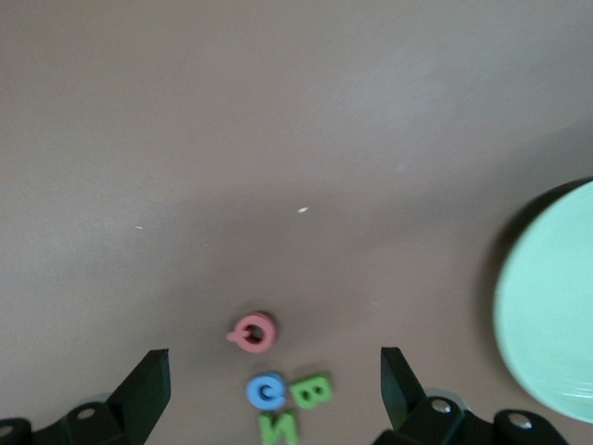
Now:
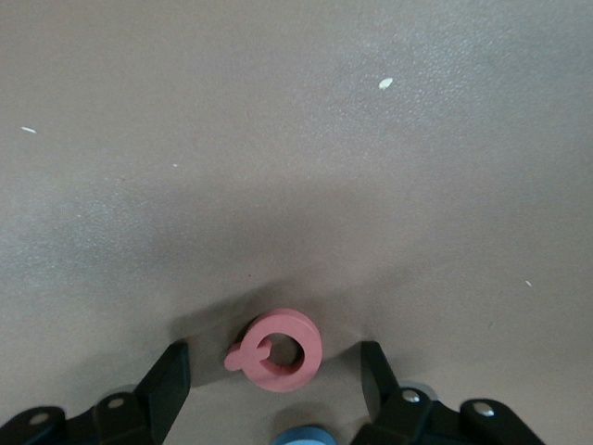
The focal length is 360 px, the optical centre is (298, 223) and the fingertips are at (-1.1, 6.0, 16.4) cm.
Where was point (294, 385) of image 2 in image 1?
[261, 349]
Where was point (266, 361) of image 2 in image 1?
[246, 337]
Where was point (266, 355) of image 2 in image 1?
[246, 334]
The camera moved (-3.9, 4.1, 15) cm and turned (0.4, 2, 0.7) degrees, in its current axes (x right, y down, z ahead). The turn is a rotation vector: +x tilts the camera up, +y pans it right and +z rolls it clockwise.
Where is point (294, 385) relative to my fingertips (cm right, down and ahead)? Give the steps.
Match in image 1: (261, 349)
Lens distortion: small
Corrected for the turn = (261, 349) rotated by (-0.4, -2, -0.7) degrees = (250, 353)
Parallax in x = 250 - 294 = -44 px
Pixels from centre = 250 - 298 = -48 px
Depth = (focal length * move right - pixels from centre * move ahead) / parallax = (360 * (-3.9) - (-48) * 15) / (-44) = (-1404 - (-720)) / (-44) = -684 / (-44) = 15.5 cm
Right of the camera = (x - centre x) * depth / focal length = (294 - 298) * 15.5 / 360 = -0.2 cm
Down from the camera = (y - centre y) * depth / focal length = (385 - 223) * 15.5 / 360 = 7.0 cm
Offset = (right, down, depth) - fingertips = (-0.2, 7.0, 15.5) - (-1.1, 6.0, 16.4) = (0.9, 1.0, -0.9) cm
If I closed now, would that point be between the fingertips? yes
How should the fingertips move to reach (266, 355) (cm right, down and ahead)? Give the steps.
Match in image 1: (246, 334)
Lens distortion: small
Corrected for the turn = (246, 334) rotated by (-0.4, -2, -0.7) degrees = (234, 338)
Parallax in x = 234 - 266 = -32 px
Pixels from centre = 234 - 298 = -64 px
Depth = (focal length * move right - pixels from centre * move ahead) / parallax = (360 * (-3.9) - (-64) * 15) / (-32) = (-1404 - (-960)) / (-32) = -444 / (-32) = 13.9 cm
Right of the camera = (x - centre x) * depth / focal length = (266 - 298) * 13.9 / 360 = -1.2 cm
Down from the camera = (y - centre y) * depth / focal length = (355 - 223) * 13.9 / 360 = 5.1 cm
Offset = (right, down, depth) - fingertips = (-1.2, 5.1, 13.9) - (-1.1, 6.0, 16.4) = (-0.1, -0.9, -2.5) cm
If I closed now, would that point be between the fingertips? maybe
